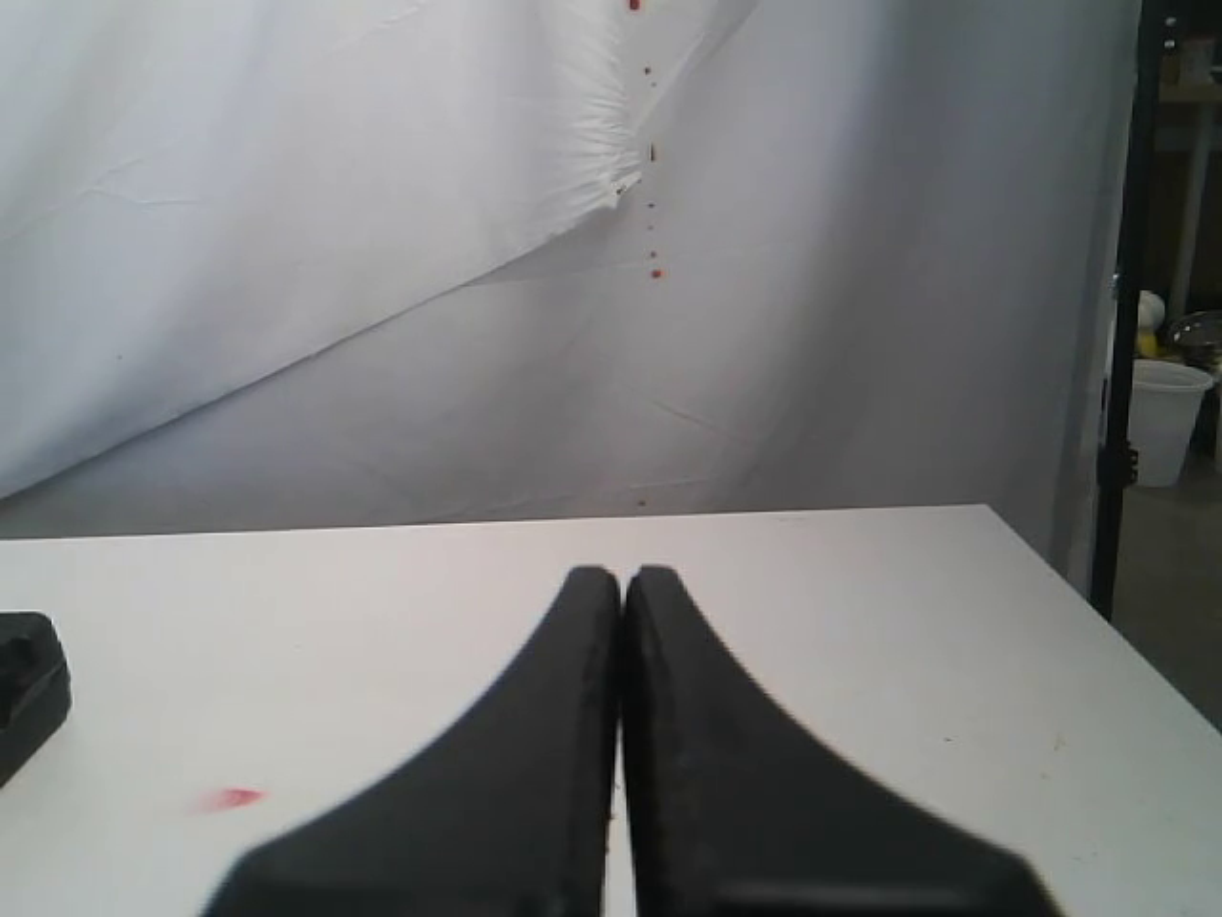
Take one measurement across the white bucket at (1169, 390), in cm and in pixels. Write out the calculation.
Actual size ≈ 32.1 cm
Edge pixels: (1162, 486), (1175, 364)
Size in the image = √((1175 - 1162)² + (486 - 364)²) = 123 px
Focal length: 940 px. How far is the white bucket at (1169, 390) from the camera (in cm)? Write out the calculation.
Distance = focal length × actual size / size in the image = 940 × 32.1 / 123 = 245.3 cm
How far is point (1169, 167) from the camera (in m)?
3.328
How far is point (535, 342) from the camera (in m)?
0.955
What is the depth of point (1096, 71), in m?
0.897
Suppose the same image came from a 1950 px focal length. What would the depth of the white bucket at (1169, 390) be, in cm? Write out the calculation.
Distance = focal length × actual size / size in the image = 1950 × 32.1 / 123 = 508.9 cm
